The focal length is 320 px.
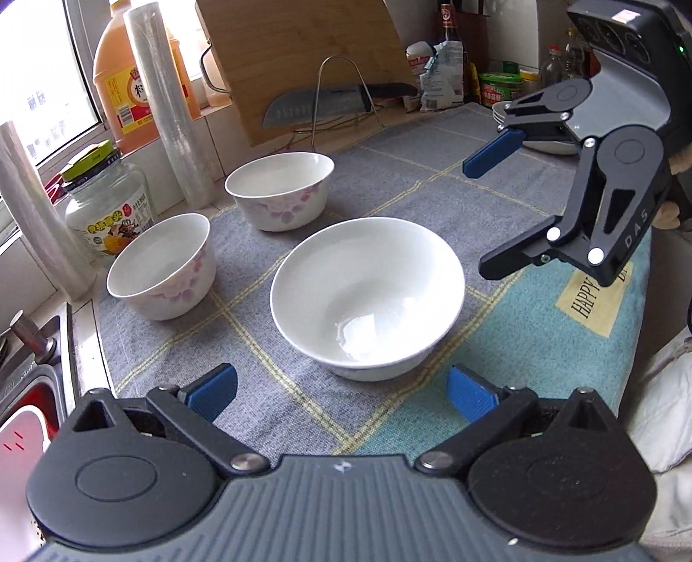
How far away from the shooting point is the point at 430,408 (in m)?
0.172

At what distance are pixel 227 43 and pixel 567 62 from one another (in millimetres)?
775

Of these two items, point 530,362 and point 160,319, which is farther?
point 160,319

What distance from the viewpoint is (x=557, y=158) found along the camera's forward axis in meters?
0.380

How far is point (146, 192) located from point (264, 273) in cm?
20.1

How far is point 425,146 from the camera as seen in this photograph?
1.435ft

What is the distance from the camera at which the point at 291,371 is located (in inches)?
8.11

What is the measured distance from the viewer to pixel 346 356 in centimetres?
20.2

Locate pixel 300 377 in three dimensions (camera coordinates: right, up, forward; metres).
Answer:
(-0.027, -0.056, 0.199)

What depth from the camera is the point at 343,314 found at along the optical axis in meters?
0.230

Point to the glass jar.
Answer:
(109,199)

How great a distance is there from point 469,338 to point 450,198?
0.185m

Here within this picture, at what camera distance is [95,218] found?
0.269 metres

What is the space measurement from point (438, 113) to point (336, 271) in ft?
1.693

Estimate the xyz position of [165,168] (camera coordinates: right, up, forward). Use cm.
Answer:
(-25.8, 17.6, 39.7)

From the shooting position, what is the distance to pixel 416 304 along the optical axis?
210mm

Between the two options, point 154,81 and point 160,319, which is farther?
point 154,81
